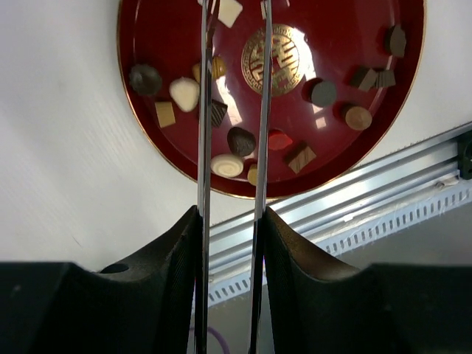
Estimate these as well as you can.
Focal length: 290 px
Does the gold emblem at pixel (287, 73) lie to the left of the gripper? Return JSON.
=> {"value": false}
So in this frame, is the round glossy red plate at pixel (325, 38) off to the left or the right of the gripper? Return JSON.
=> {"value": "right"}
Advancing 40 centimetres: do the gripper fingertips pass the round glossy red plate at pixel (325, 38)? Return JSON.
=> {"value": true}
